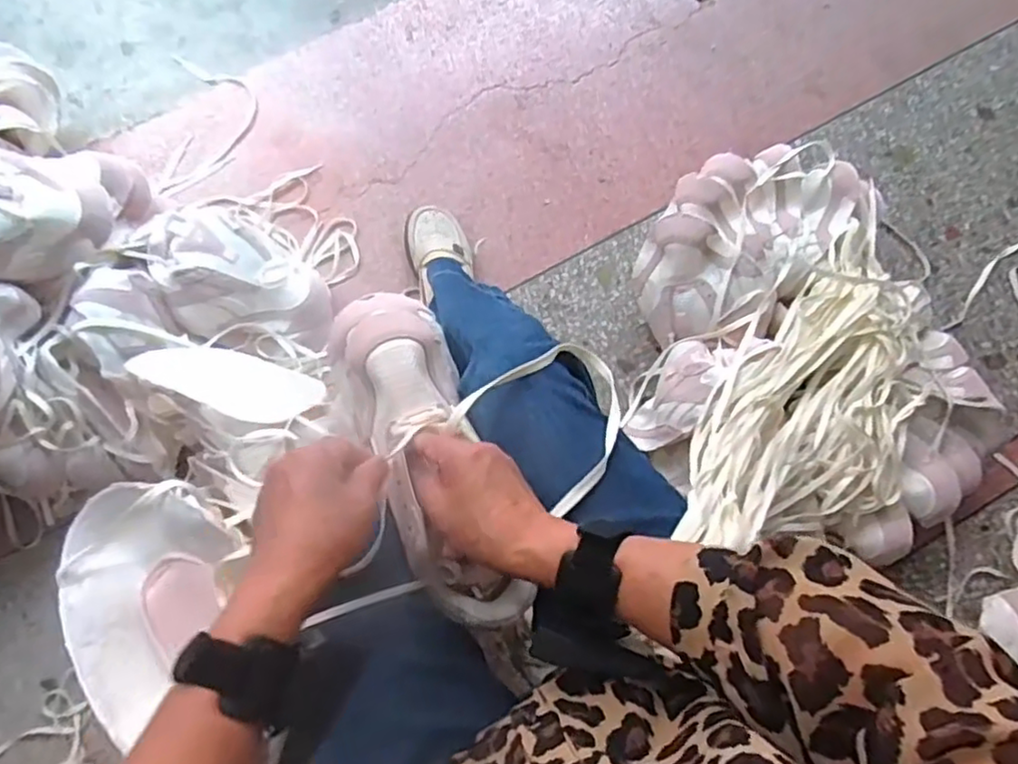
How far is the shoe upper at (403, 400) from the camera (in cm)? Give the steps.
Opposite edges: (363, 297), (482, 625)
Physical size ≈ 26.6 cm
Size in pixels = √((482 - 363)² + (625 - 297)²) = 349 px
Focal length ≈ 670 px
Distance from the camera = focal length · physical size / size in pixels = 670 · 26.6 / 349 = 51.1 cm
